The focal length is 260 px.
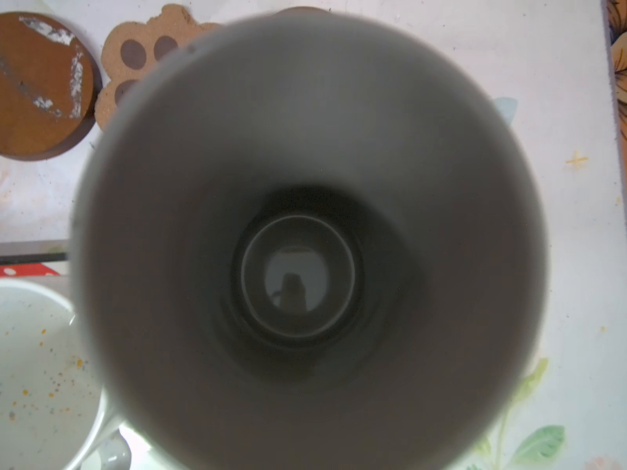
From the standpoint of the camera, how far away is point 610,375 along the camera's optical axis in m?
0.245

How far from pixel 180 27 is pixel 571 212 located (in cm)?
38.5

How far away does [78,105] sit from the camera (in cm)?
20.6

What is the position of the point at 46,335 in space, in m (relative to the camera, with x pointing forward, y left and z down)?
(0.162, 0.174, 0.061)

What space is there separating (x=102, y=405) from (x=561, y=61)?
43.6 centimetres

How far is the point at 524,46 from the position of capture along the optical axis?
0.271 m

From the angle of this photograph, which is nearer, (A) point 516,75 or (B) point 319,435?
(B) point 319,435

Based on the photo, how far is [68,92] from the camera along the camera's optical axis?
20.6 cm

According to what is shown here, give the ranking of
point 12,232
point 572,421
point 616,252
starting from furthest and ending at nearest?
point 616,252
point 572,421
point 12,232

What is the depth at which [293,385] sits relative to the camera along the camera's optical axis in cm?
9.3

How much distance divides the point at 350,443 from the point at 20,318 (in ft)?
0.630

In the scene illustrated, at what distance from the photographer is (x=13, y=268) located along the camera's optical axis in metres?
0.185

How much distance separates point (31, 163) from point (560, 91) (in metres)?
0.477

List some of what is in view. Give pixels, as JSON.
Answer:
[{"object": "grey cup", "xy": [304, 122]}]

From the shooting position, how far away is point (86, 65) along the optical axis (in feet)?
0.689

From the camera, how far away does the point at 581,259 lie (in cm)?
25.3

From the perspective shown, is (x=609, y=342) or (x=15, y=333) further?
(x=609, y=342)

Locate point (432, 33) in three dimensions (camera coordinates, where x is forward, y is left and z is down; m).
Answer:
(0.261, -0.111, -0.176)
